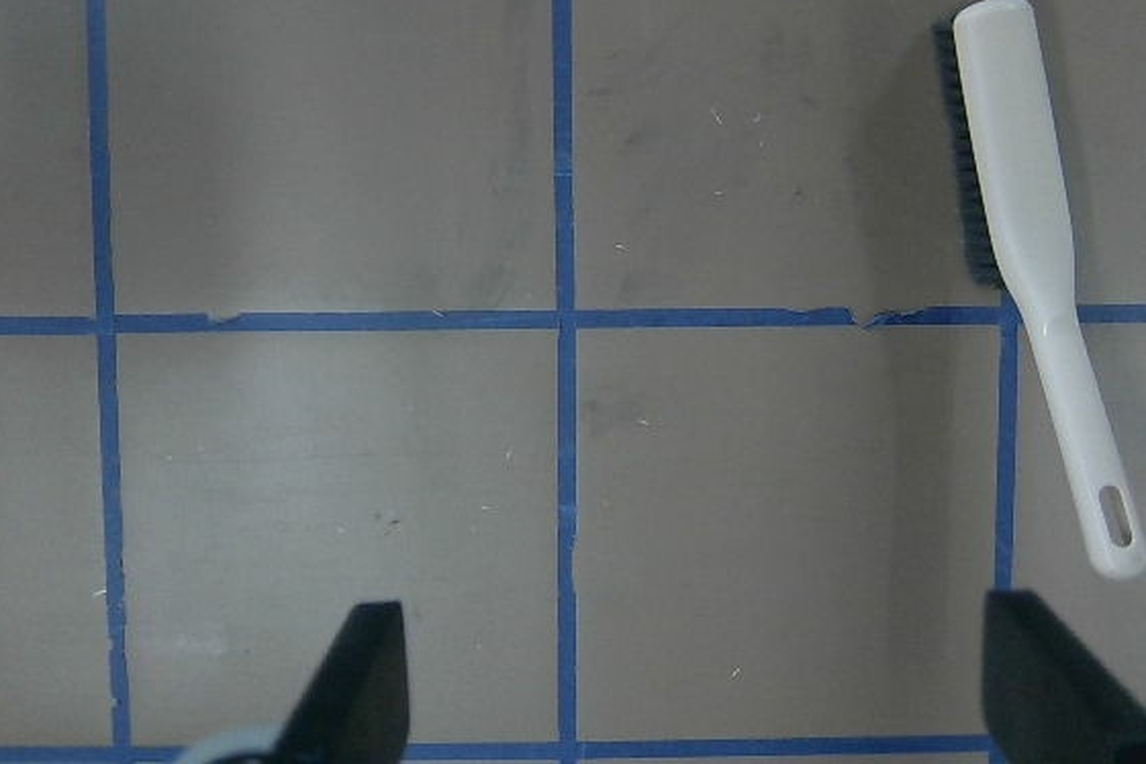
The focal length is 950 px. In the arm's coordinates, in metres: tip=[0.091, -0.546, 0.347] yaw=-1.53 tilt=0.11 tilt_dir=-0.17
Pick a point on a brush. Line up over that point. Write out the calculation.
Brush: pixel (991, 64)
Spot straight below the gripper: (632, 386)
Offset right in the picture ≈ 0.174 m
Offset up in the picture ≈ 0.157 m
Picture right, in the arm's axes = (cos(yaw), sin(yaw)) = (cos(-1.53), sin(-1.53)) = (0.041, -0.999)
Picture up, in the arm's axes = (-sin(yaw), cos(yaw)) = (0.999, 0.041)
Move = offset right × picture right + offset up × picture up = 0.174 × (0.041, -0.999) + 0.157 × (0.999, 0.041) = (0.164, -0.167) m
New position = tip + move = (0.091, -0.546) + (0.164, -0.167) = (0.255, -0.713) m
Distance to move = √(0.164² + (-0.167)²) = 0.234 m
Lined up before moving (within 0.02 m)? 0.234 ≥ 0.02, so no
